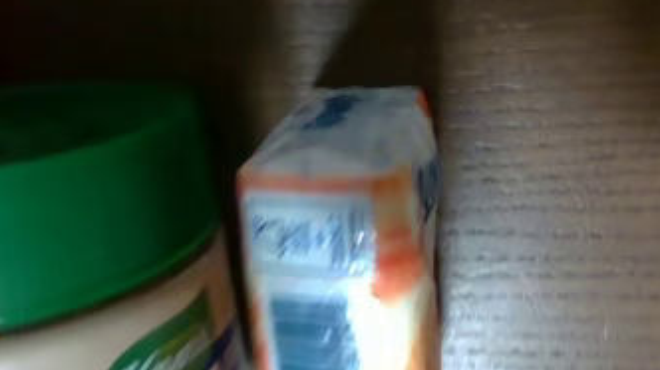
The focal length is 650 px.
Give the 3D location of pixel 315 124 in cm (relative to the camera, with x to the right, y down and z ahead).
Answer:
(-0.2, -1.0, 10.9)

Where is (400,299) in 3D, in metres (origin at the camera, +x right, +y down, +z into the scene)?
(0.010, 0.016, 0.091)

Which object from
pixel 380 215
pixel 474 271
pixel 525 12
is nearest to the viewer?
pixel 380 215

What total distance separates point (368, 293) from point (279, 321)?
1.4 cm

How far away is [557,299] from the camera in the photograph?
0.14 meters

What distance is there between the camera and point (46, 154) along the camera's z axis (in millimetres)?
96

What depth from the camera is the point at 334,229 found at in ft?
0.29

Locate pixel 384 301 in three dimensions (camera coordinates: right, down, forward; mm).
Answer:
(8, 17, 91)

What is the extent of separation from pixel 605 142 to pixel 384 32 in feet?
0.16

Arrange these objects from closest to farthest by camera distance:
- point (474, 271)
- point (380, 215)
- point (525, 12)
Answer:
point (380, 215) → point (525, 12) → point (474, 271)

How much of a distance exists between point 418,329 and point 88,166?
0.05 metres

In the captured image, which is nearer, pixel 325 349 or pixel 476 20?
pixel 325 349

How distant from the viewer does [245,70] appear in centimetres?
13.8

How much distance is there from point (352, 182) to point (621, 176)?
7.0 cm

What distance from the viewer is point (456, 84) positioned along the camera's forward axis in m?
0.13

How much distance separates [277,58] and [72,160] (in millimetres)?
52

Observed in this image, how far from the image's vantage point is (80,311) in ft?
0.32

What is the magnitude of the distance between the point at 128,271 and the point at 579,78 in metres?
0.09

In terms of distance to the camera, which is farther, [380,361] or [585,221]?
[585,221]

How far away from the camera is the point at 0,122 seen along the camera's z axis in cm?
11.6

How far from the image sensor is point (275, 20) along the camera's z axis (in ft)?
0.44

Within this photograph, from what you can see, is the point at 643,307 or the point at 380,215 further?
the point at 643,307

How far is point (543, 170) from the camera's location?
132mm
